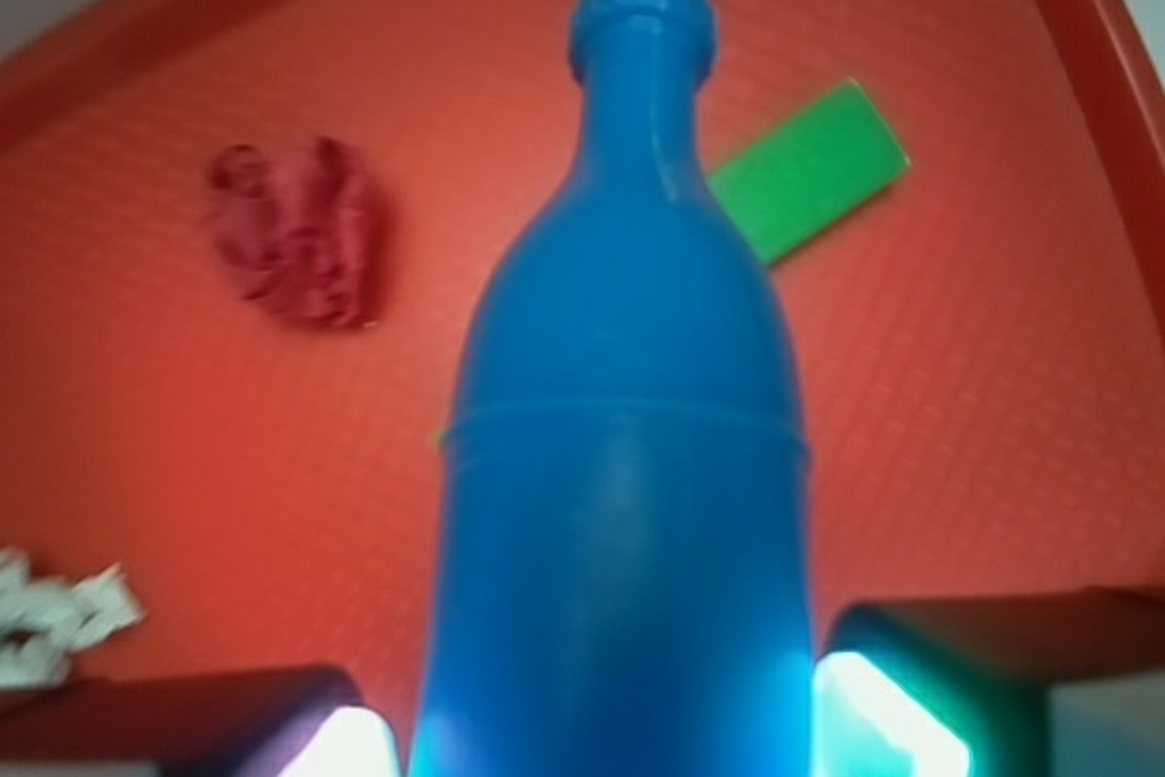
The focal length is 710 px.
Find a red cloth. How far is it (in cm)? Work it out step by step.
Position in the image: (296, 214)
Endpoints: (293, 149), (293, 319)
Apparent size = 319 − 149 = 170 px
Real size ≈ 4.1 cm
Distance = focal length × real size / apparent size = 710 × 4.1 / 170 = 17.1 cm
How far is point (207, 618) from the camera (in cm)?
20.8
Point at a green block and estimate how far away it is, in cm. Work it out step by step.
Position in the image: (821, 162)
Endpoints: (778, 127), (839, 215)
Apparent size = √((839 − 778)² + (215 − 127)²) = 107 px
Real size ≈ 2.9 cm
Distance = focal length × real size / apparent size = 710 × 2.9 / 107 = 19.2 cm
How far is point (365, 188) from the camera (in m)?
0.169
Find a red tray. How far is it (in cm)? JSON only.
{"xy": [1036, 410], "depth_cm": 20.0}
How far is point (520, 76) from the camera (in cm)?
19.2
